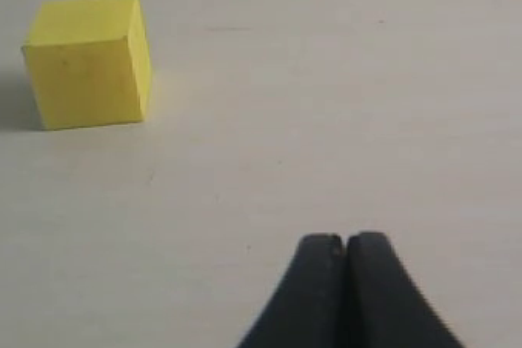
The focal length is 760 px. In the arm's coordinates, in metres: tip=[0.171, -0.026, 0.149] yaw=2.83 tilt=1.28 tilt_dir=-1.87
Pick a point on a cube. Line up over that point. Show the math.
Cube: pixel (90, 62)
Going straight down, the gripper lands: below the picture
Error right in the picture: about -0.137 m
Error up in the picture: about 0.266 m
Picture right, in the arm's axes = (cos(yaw), sin(yaw)) = (cos(2.83), sin(2.83)) = (-0.952, 0.307)
Picture up, in the arm's axes = (-sin(yaw), cos(yaw)) = (-0.307, -0.952)
Move = error right * picture right + error up * picture up = -0.137 * (-0.952, 0.307) + 0.266 * (-0.307, -0.952) = (0.049, -0.295) m
Goal = tip + move = (0.171, -0.026) + (0.049, -0.295) = (0.220, -0.321) m
Distance to move = sqrt(0.049^2 + (-0.295)^2) = 0.299 m
Lined up already (within 0.02 m)? 0.299 >= 0.02, so no
